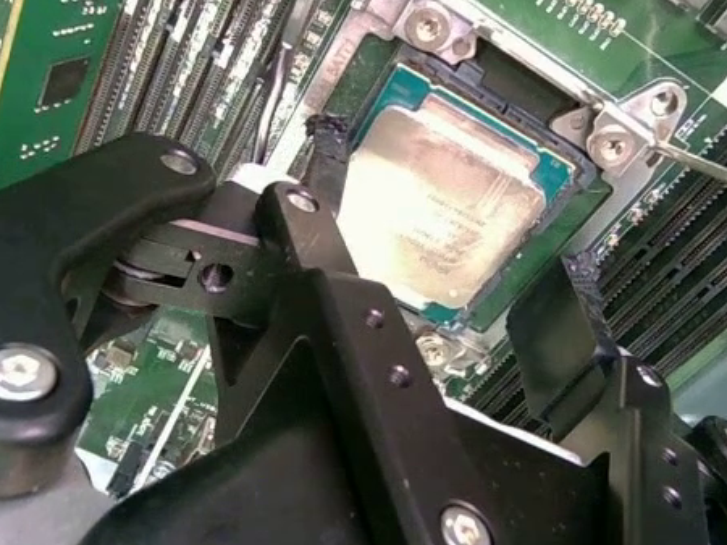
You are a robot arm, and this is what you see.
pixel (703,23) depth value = 122 mm.
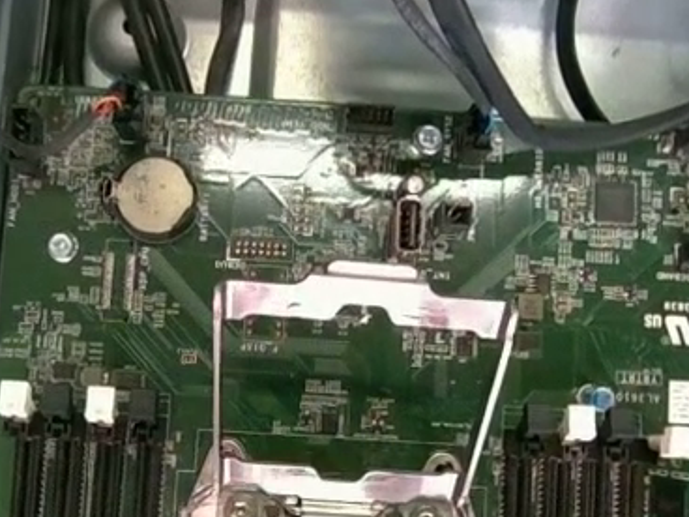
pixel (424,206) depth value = 203 mm.
